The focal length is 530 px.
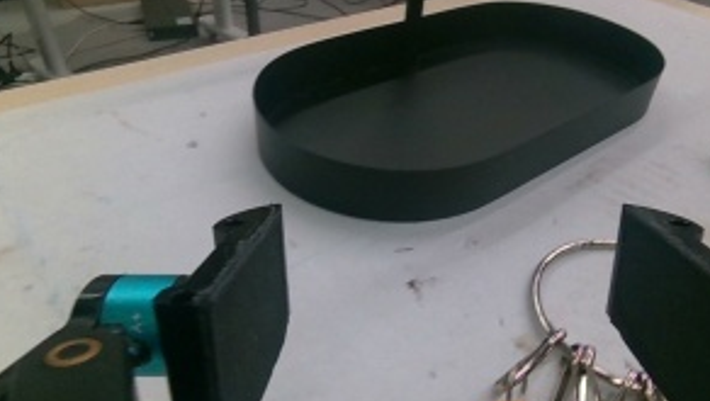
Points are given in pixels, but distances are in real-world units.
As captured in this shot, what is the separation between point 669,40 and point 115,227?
47.2cm

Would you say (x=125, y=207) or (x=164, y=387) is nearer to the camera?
(x=164, y=387)

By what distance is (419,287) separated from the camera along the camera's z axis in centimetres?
21.8

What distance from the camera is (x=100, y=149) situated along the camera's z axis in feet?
0.98

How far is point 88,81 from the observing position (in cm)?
37.1

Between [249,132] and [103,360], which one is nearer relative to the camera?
[103,360]

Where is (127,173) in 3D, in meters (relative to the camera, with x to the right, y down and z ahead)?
(-0.115, -0.013, 0.281)

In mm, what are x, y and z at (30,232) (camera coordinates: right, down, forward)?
(-142, 15, 246)

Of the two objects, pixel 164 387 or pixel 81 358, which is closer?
pixel 81 358

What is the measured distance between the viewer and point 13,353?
0.635 ft

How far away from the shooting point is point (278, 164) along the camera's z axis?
26.5 cm

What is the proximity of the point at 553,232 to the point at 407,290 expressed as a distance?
3.25 inches

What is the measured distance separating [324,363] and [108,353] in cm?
12.7

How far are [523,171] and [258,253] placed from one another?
20.6cm

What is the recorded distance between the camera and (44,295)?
21.6 centimetres

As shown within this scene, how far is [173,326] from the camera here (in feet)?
0.24

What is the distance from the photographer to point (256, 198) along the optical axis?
0.27m
